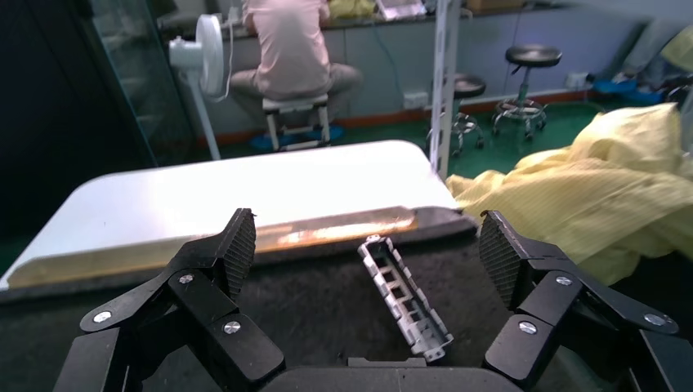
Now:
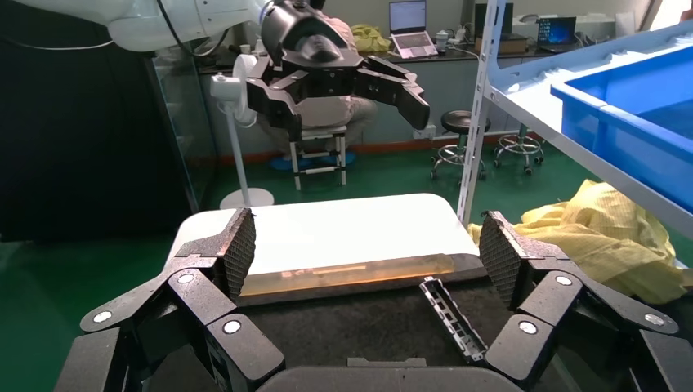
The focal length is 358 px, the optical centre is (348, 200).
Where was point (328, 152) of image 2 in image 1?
[312, 126]
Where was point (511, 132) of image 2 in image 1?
[511, 97]
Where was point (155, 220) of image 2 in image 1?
hidden
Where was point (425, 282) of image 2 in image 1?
[367, 244]
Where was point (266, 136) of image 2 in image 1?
[244, 113]
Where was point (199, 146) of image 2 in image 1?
[168, 125]
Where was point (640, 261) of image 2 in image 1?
[683, 201]
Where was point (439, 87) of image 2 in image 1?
[429, 50]
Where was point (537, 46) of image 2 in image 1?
[535, 1]
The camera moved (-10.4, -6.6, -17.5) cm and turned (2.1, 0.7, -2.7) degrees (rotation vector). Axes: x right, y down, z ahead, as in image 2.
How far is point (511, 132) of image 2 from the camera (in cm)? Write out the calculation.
In image 1: (511, 97)
Lens distortion: small
With the camera's turn undone = (511, 97) rotated by (-2.1, -0.7, 2.7) degrees = (509, 119)
Parallax in y = 119 - 132 = -13 px
Pixels from centre = 119 - 200 = -81 px
Depth = (focal length * move down - pixels from centre * move ahead) / parallax = (358 * (-6.6) - (-81) * (-17.5)) / (-13) = (-2362.8 - 1417.5) / (-13) = -3780.3 / (-13) = 290.8 cm
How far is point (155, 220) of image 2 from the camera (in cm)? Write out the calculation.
In image 1: hidden, so can't triangulate
Depth by eye: about 187.1 cm
